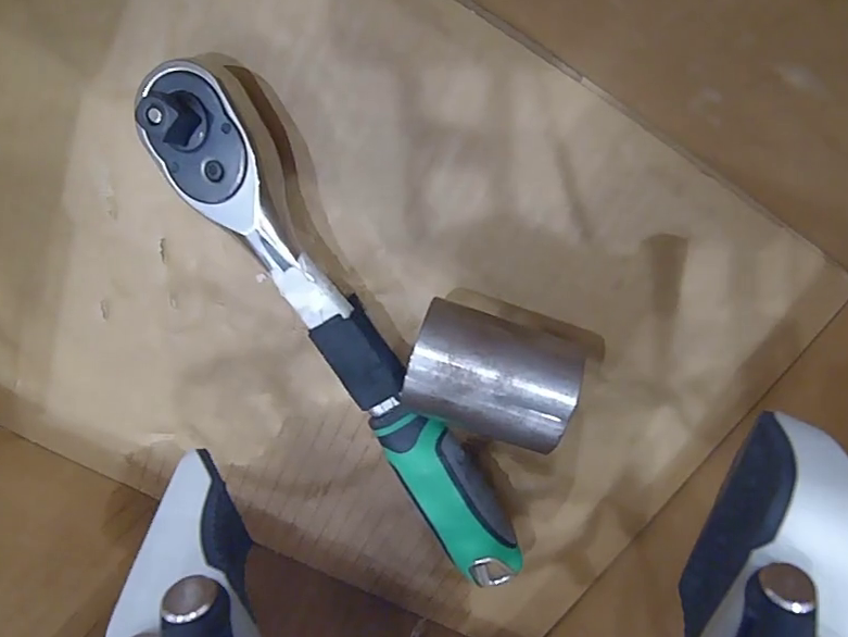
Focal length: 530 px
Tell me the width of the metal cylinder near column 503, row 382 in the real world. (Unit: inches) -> 1.4 in or so.
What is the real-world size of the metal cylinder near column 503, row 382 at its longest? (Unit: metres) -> 0.052 m or so.
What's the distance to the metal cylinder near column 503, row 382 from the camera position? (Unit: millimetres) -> The camera is 159 mm from the metal cylinder near column 503, row 382.
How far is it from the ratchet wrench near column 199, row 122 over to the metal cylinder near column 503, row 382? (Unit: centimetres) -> I get 11.5 cm.
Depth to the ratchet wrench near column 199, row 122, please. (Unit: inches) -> The depth is 5.7 in.
